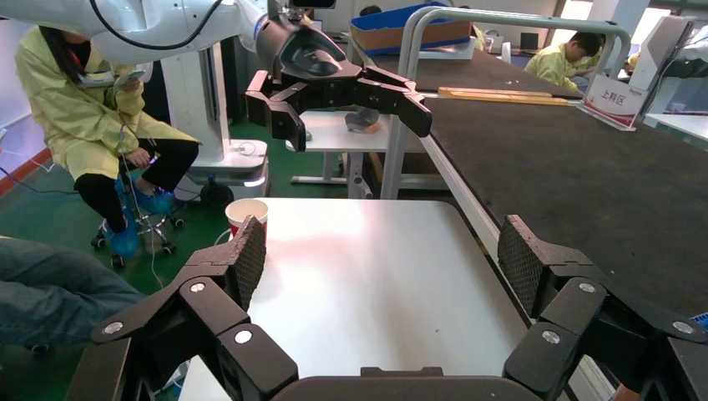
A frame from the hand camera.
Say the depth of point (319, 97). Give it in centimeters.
35.4 centimeters
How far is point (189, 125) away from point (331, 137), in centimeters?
117.8 centimeters
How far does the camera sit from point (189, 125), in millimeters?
2266 millimeters
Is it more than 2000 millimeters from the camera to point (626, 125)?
no
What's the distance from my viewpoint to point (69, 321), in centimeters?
126.6 centimeters
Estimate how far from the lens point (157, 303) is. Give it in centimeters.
9.5 centimeters
